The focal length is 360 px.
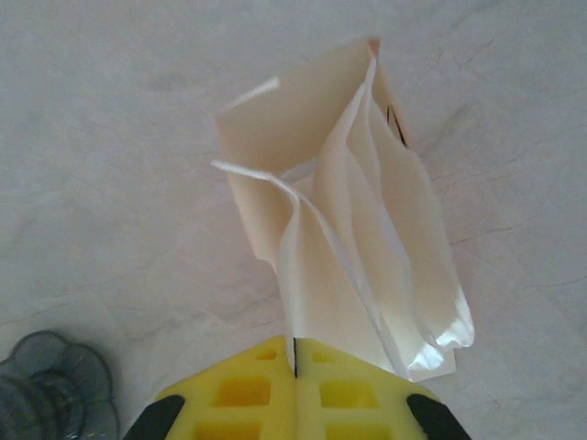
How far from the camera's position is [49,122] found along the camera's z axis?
24.7 cm

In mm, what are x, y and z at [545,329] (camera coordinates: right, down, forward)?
(132, 56, 183)

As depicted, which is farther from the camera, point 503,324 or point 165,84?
point 165,84

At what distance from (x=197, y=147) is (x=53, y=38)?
0.454 feet

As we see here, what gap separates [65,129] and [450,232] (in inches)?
10.03

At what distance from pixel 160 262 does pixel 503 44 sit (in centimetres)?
23.5

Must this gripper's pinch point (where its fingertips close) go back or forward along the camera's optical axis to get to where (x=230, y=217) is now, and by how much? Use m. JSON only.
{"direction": "forward", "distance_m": 0.125}

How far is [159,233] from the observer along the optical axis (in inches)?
8.89

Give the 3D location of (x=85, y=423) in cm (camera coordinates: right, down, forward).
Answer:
(-12.2, 12.2, 21.4)

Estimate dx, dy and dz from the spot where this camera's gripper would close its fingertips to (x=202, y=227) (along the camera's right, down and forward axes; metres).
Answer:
(-0.055, -0.031, 0.128)

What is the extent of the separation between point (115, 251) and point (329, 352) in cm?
19.3

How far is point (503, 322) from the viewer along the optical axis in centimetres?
18.7

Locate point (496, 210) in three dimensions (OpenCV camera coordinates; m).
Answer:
(0.111, -0.006, 0.192)

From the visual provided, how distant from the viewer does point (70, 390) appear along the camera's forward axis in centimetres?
21.5

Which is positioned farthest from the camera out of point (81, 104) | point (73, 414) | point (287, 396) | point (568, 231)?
point (81, 104)

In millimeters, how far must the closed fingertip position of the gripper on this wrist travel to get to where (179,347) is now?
149

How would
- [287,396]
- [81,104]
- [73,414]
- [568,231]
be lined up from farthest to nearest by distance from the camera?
[81,104]
[73,414]
[568,231]
[287,396]

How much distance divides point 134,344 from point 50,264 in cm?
8.0

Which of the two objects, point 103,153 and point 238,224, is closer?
point 238,224

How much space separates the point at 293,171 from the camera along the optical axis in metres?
0.212

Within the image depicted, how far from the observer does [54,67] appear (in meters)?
0.249

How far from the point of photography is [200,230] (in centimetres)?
22.1

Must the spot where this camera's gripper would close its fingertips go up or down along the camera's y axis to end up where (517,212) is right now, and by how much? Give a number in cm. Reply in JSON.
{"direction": "up", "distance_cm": 4.0}

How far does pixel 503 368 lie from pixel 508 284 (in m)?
0.043

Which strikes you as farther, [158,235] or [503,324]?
[158,235]

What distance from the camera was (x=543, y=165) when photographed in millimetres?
189

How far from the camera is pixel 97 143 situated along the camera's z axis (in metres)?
0.239
